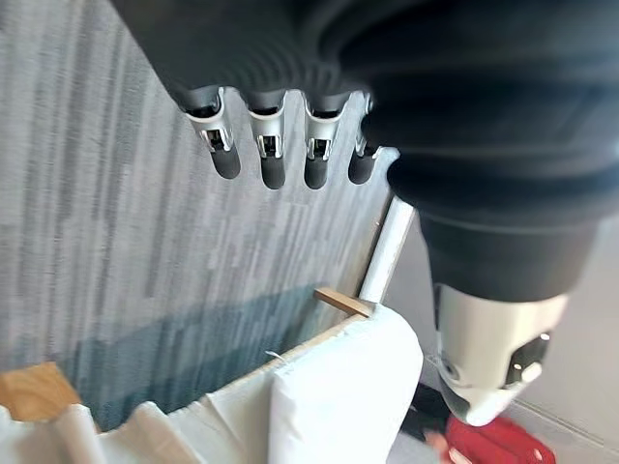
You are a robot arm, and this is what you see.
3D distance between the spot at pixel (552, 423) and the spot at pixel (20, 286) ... 227.5 centimeters.
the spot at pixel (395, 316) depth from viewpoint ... 140.0 centimeters.
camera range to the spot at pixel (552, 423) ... 161.7 centimeters.
